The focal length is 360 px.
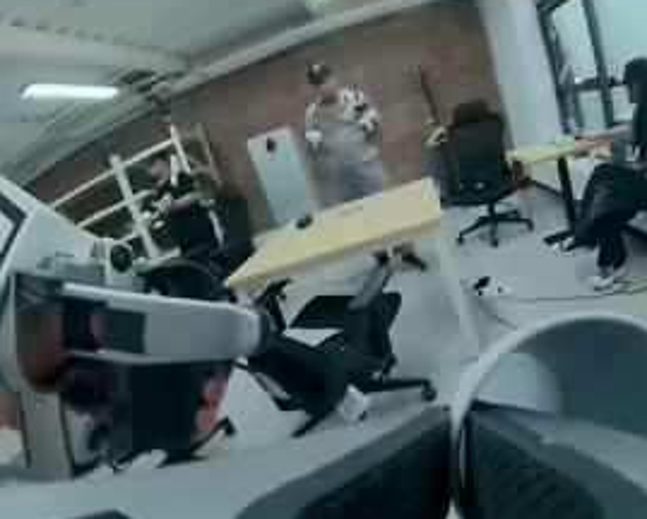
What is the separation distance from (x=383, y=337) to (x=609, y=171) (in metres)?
1.394

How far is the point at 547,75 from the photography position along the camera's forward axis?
2.824 metres

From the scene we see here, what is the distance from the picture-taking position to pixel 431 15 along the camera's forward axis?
3.649 m

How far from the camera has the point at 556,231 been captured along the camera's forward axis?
2404mm

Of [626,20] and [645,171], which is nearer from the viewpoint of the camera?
[645,171]

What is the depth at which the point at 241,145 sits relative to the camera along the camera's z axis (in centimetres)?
460.8

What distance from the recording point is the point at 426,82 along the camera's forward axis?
3.944 m

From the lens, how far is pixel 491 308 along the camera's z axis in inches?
75.10

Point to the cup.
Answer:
(585,373)

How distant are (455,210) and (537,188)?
3.320 ft

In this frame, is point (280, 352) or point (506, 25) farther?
point (506, 25)

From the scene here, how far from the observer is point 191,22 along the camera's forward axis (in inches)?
133.86

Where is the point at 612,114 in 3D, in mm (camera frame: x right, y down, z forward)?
(2182, -1169, 2069)

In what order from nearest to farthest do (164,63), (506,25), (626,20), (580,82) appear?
(626,20) < (580,82) < (506,25) < (164,63)

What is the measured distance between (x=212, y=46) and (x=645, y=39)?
14.678 feet

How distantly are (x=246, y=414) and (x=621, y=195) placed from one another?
2305 mm

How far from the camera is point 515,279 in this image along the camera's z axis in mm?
2077

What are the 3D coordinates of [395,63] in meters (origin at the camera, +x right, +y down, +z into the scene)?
(0.736, -2.342, 3.940)
